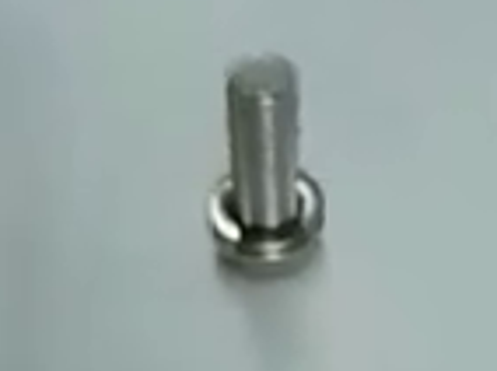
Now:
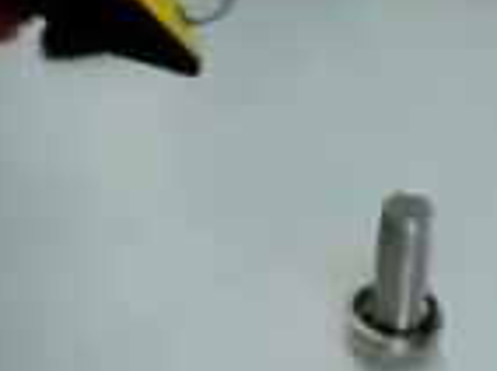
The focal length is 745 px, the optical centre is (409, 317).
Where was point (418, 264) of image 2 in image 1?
[280, 148]
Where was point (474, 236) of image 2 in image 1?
[416, 114]
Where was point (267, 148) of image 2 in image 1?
out of view
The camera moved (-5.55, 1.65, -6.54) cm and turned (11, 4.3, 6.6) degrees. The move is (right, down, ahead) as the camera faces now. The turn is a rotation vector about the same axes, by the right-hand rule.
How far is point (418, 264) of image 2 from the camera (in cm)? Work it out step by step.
Match in image 1: (280, 148)
Lens distortion: too large to triangulate
Depth by eye ~ 26.0 cm
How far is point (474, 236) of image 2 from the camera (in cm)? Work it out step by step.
Match in image 1: (416, 114)
Lens distortion: too large to triangulate
Depth by eye ~ 35.4 cm
